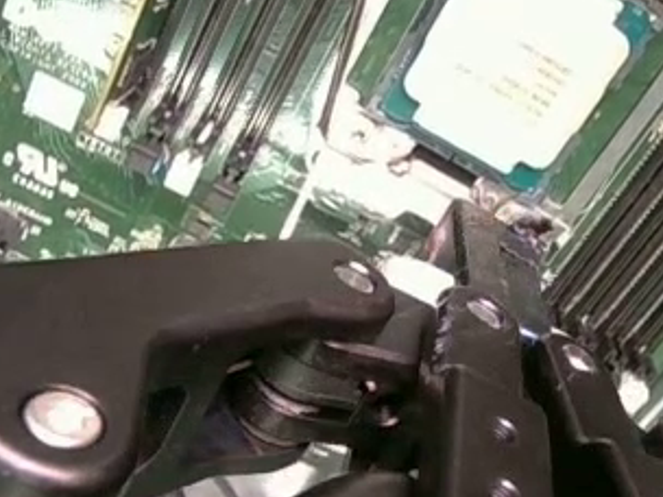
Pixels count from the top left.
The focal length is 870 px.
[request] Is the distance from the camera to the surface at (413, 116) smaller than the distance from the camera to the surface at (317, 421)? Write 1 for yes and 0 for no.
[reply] 0
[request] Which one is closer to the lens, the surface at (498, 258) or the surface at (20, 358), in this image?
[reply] The surface at (20, 358) is nearer the lens.
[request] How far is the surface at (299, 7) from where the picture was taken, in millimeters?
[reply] 210mm from the camera.
